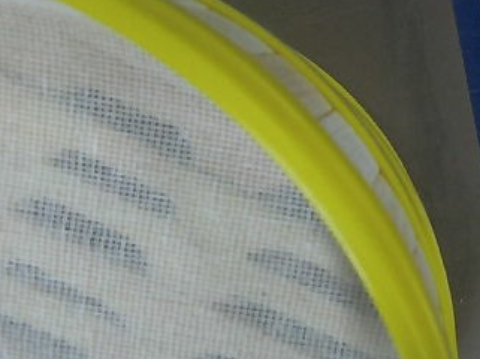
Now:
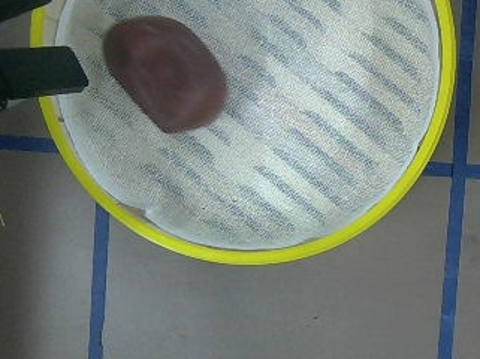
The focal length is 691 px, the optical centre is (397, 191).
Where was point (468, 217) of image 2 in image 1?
out of view
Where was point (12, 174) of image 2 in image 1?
out of view
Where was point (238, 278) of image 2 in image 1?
out of view
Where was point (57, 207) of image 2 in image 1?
out of view
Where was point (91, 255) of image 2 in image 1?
out of view
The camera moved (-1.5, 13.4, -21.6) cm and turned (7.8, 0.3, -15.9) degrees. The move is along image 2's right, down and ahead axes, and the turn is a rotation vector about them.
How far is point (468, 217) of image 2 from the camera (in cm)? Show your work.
Same point in image 1: out of view, so can't triangulate
Depth ~ 47.9 cm
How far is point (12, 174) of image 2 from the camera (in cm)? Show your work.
Same point in image 1: out of view, so can't triangulate
Depth ~ 47.4 cm
